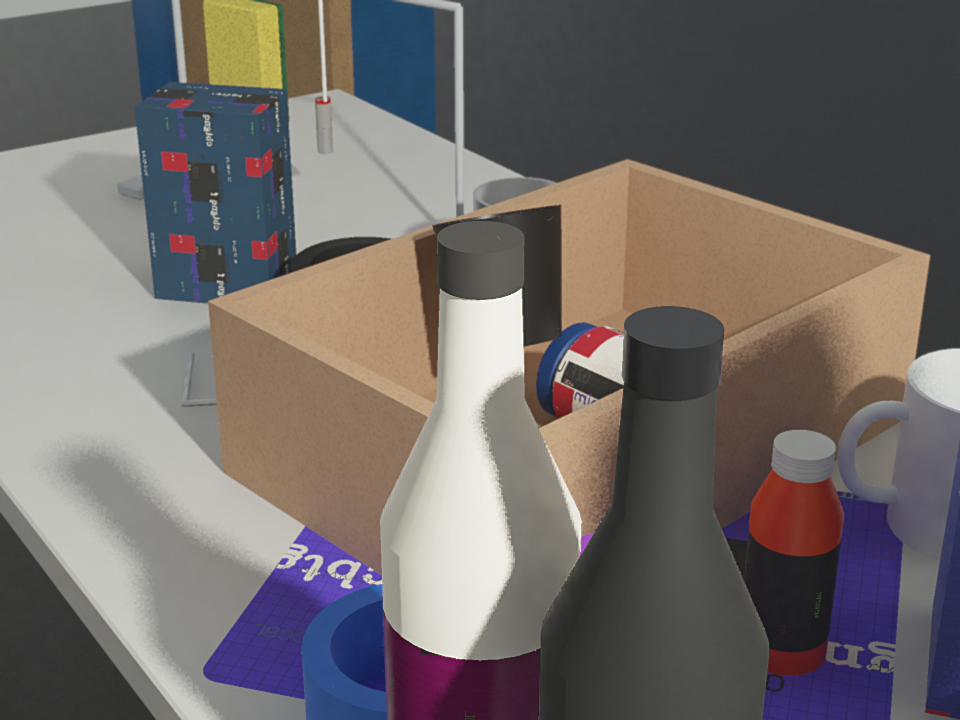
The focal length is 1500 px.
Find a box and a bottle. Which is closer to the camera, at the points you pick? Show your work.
Box: pixel (216, 188), depth: about 114.7 cm
Bottle: pixel (795, 551), depth: about 74.4 cm
Depths: 74.4 < 114.7
Answer: bottle
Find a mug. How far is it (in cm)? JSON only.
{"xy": [915, 452], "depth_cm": 86.2}
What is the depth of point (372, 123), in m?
1.613
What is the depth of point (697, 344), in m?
0.441
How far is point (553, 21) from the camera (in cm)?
499.4
